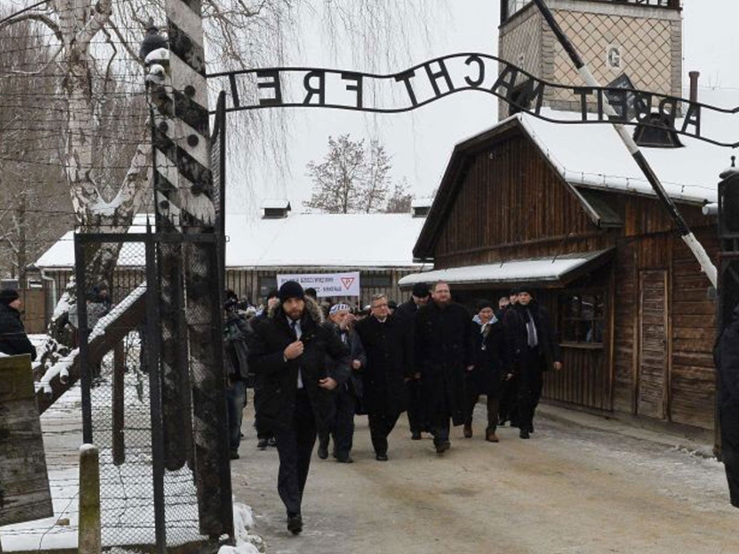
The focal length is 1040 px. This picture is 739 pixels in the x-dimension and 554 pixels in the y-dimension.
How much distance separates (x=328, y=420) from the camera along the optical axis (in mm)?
9694

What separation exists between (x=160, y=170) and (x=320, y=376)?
2.10 metres

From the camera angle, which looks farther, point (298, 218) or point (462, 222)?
point (298, 218)

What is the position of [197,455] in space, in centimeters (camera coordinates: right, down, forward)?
(-119, 124, 735)

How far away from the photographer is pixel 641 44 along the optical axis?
2136 cm

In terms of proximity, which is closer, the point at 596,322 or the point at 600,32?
the point at 596,322

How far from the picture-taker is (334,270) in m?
37.2

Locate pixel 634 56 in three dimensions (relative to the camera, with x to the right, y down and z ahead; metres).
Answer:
(5.48, -4.57, 21.27)

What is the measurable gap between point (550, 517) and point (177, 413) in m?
3.22

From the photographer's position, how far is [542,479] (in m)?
10.6

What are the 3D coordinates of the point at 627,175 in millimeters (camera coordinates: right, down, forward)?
(3992, -1575, 15916)

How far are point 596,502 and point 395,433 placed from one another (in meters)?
5.72

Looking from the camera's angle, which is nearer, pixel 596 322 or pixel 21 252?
pixel 596 322

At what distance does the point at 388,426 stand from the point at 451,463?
102cm

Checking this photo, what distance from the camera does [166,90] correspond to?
7.69 m

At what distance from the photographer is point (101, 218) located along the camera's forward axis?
13.1m

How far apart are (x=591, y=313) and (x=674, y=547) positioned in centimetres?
974

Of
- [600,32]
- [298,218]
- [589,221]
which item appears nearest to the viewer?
[589,221]

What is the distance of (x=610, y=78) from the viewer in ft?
68.7

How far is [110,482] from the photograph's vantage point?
8.39m

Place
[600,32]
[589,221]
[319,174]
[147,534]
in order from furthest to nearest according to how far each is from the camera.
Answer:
[319,174], [600,32], [589,221], [147,534]

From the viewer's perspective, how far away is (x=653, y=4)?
71.3 feet

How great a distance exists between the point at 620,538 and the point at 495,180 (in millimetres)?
13821
